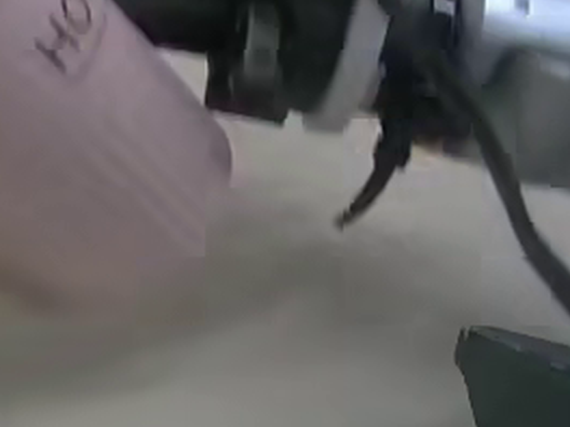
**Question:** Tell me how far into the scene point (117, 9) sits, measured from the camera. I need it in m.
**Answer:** Somewhere near 0.24 m.

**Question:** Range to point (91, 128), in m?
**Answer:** Looks like 0.22 m.

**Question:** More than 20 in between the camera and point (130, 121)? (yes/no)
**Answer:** no

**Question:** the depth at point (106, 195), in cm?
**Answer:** Roughly 23 cm.

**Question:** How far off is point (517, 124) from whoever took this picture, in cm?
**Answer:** The depth is 28 cm.

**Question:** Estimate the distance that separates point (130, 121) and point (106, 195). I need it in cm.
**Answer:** ~2 cm

